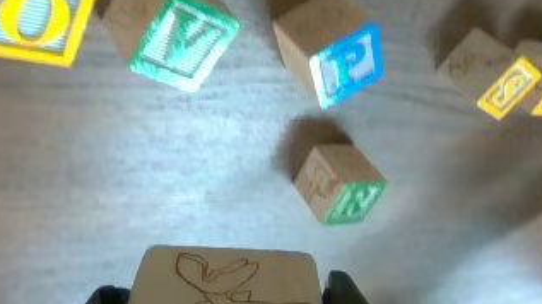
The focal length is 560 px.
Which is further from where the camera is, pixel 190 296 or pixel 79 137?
pixel 79 137

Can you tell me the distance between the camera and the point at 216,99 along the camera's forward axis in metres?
0.242

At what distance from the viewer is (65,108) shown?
0.207 meters

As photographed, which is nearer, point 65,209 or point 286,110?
point 65,209

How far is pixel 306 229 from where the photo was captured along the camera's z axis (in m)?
0.351

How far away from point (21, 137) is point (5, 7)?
78 millimetres

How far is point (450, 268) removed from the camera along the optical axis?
1.670ft

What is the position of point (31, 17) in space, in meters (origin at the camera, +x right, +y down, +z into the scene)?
(-0.066, -0.037, 0.145)

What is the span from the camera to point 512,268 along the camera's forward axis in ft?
1.917

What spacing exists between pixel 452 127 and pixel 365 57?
0.148m

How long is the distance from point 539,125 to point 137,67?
322 millimetres

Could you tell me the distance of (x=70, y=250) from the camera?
262mm

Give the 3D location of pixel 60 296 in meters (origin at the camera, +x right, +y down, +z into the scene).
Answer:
(-0.109, 0.075, 0.282)

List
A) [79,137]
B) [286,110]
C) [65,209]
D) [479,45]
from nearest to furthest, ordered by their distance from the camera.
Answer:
[79,137] < [65,209] < [286,110] < [479,45]

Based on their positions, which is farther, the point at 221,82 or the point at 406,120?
the point at 406,120

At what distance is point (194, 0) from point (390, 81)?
0.149 meters

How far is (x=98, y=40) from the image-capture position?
0.194 m

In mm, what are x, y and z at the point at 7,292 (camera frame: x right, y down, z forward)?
(-128, 69, 261)

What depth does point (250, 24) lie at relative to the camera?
22.3 cm

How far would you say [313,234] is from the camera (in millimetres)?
359

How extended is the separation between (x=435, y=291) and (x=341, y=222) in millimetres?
265

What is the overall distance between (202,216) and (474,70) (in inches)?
6.18

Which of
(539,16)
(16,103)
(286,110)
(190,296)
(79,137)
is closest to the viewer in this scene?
(190,296)
